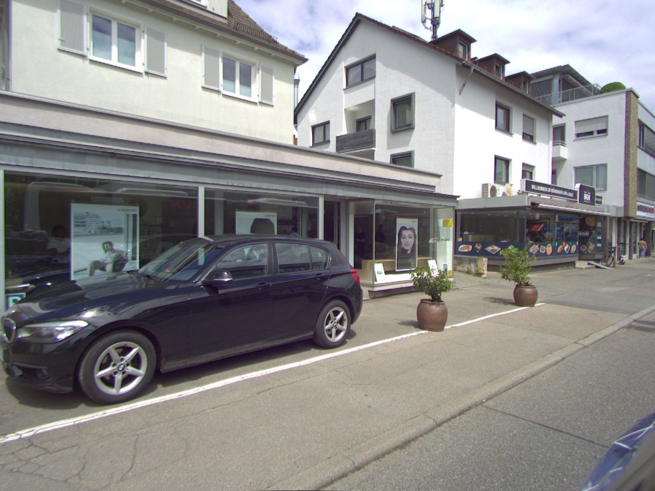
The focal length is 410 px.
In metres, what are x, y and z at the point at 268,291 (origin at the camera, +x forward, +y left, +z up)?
(4.53, 0.67, -0.50)

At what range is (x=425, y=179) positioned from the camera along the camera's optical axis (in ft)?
38.0

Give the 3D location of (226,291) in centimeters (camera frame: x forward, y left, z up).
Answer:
(412, 104, -46)

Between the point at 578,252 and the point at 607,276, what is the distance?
12.9ft

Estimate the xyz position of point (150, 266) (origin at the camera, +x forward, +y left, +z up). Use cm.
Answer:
(499, 225, -26)

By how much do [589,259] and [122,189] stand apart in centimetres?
2289

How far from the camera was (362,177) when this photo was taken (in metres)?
9.85

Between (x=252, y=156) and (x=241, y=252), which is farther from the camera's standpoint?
(x=252, y=156)

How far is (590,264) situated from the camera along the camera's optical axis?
2151 centimetres

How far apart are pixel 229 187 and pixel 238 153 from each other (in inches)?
44.0

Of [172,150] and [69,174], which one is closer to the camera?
[69,174]

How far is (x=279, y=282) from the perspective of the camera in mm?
4728

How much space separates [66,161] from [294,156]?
4372 millimetres

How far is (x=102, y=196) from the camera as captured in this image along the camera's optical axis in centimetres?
1082

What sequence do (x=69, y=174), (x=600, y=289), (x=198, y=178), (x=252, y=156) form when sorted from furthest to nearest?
(x=600, y=289), (x=252, y=156), (x=198, y=178), (x=69, y=174)

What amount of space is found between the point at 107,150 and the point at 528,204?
15.7m

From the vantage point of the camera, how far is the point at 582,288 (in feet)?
41.0

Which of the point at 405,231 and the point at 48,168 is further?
the point at 405,231

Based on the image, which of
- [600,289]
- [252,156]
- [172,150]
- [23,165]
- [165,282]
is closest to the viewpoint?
[165,282]

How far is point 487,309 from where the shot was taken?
27.7ft

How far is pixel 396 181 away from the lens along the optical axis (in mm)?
10743

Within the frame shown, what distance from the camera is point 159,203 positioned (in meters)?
12.0

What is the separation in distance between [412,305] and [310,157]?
3642 mm
